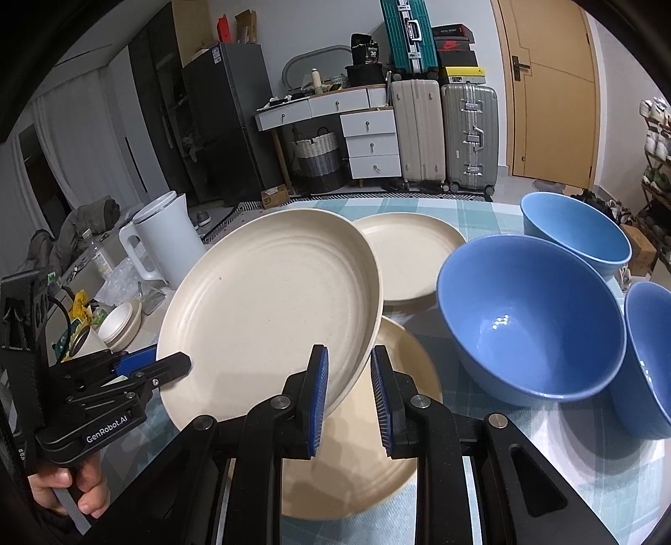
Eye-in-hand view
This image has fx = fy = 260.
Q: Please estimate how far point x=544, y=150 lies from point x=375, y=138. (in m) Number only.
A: 1.50
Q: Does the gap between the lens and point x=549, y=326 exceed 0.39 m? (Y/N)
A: N
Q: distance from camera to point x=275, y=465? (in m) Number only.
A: 0.05
